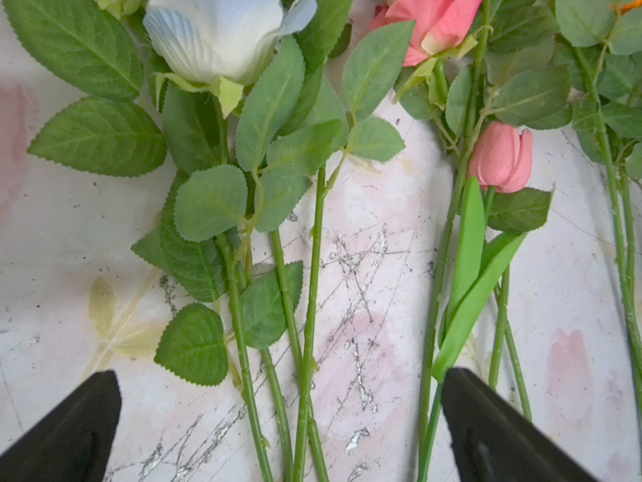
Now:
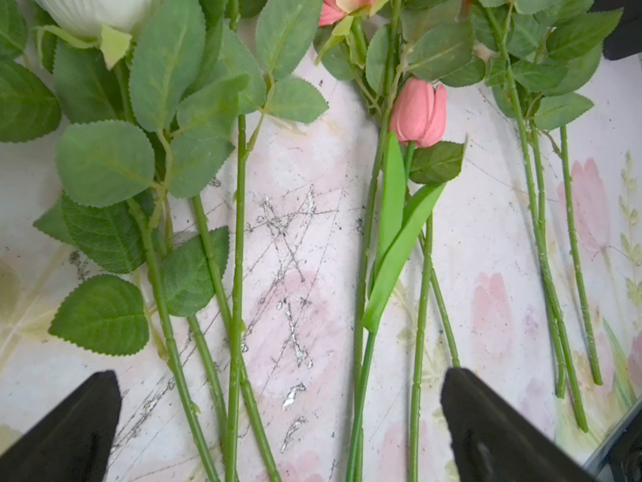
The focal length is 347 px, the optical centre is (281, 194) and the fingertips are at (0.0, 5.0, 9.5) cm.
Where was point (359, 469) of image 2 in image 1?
out of view
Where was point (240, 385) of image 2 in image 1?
[308, 423]
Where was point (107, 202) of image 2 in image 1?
[204, 236]
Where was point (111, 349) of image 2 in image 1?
[201, 379]
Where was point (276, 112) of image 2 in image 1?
[355, 151]
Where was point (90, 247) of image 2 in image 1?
[182, 275]
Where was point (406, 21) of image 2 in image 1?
[491, 63]
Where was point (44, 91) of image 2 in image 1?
[154, 128]
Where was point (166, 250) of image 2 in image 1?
[246, 281]
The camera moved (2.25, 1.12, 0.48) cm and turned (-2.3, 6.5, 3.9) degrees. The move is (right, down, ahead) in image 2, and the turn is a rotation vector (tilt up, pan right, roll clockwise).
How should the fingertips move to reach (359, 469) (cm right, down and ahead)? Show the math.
In image 1: out of view, so can't triangulate
Depth: about 21.3 cm
Right of the camera: about 4.8 cm
Down from the camera: about 15.9 cm
Offset = (right, down, depth) - fingertips = (4.8, 15.9, 21.3) - (0.0, 5.0, 9.5) = (4.8, 10.9, 11.8) cm
Between the fingers? no
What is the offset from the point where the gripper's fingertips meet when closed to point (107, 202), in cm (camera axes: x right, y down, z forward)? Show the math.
In image 1: (204, 236)
Lens distortion: small
Without the rotation = (204, 236) rotated by (2.3, -6.5, -3.9) degrees = (165, 230)
Parallax in x = 165 - 107 = 58 px
Pixels from centre = 165 - 281 = -116 px
Depth = (focal length * move right - pixels from centre * move ahead) / parallax = (347 * 2.25 - (-116) * 0.48) / 58 = (780.75 - (-55.68)) / 58 = 836.43 / 58 = 14.4 cm
Right of the camera = (x - centre x) * depth / focal length = (107 - 281) * 14.4 / 347 = -7.2 cm
Down from the camera = (y - centre y) * depth / focal length = (202 - 194) * 14.4 / 347 = 0.3 cm
Offset = (right, down, depth) - fingertips = (-7.2, 0.3, 14.4) - (0.0, 5.0, 9.5) = (-7.2, -4.7, 4.9) cm
Between the fingers? no
